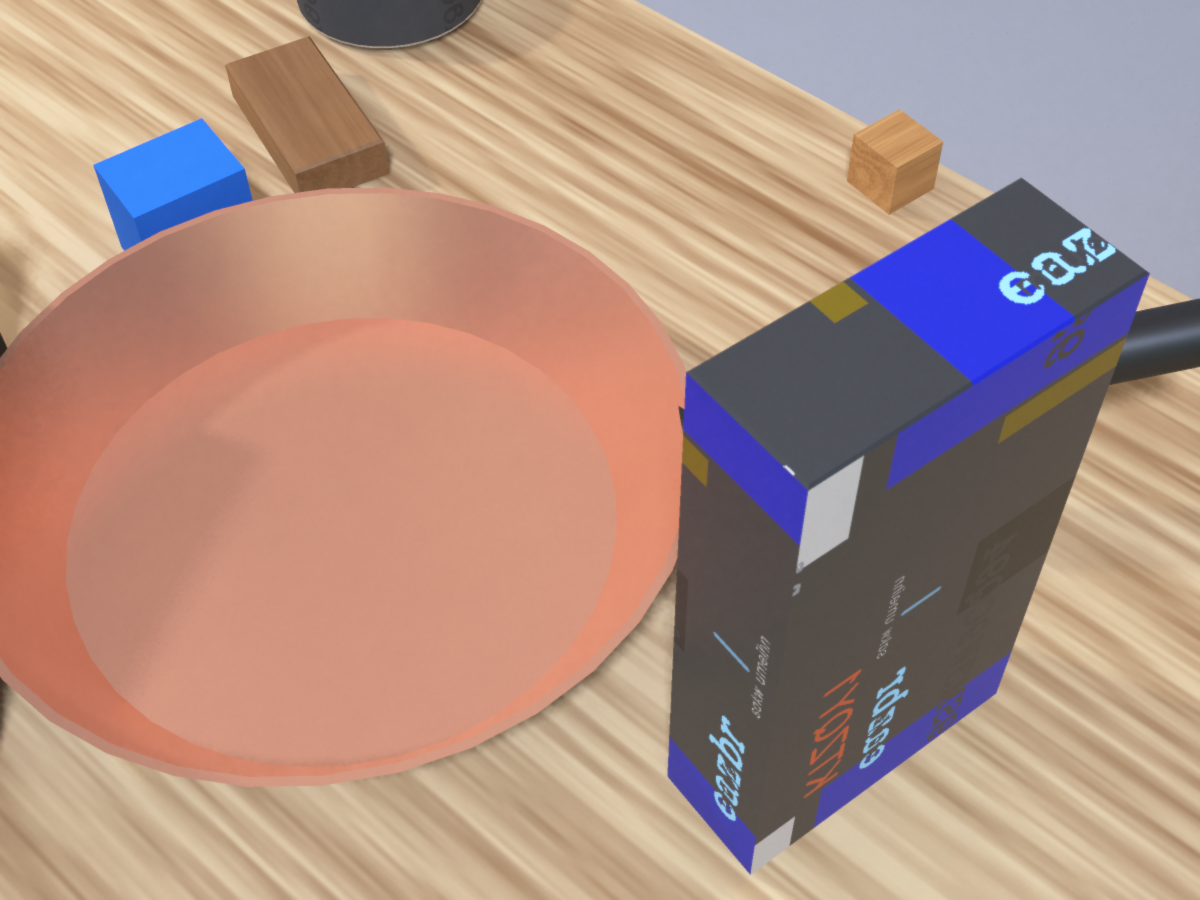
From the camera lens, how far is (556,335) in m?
0.577

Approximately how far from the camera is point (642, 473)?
0.536 metres

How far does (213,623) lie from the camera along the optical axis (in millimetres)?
519

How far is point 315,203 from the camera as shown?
0.585m

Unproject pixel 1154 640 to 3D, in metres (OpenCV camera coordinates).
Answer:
(0.179, 0.061, 0.516)

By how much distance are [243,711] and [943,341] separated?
26.3 centimetres

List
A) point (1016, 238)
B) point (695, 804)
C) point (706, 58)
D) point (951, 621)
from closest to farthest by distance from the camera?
point (1016, 238), point (951, 621), point (695, 804), point (706, 58)

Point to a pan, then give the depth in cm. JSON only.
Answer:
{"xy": [344, 484], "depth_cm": 55.4}

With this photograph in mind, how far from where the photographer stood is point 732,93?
686 millimetres

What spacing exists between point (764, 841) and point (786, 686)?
89mm

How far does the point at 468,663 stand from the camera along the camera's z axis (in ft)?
1.670

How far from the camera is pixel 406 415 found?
1.878ft

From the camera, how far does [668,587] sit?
531 millimetres

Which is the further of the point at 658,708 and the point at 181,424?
the point at 181,424

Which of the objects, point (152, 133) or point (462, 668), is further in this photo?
point (152, 133)

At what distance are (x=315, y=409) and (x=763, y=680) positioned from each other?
24.5 cm

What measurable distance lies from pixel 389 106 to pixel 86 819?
33.3 cm

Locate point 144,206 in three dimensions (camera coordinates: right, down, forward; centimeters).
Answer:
(-16.6, -8.9, 58.5)
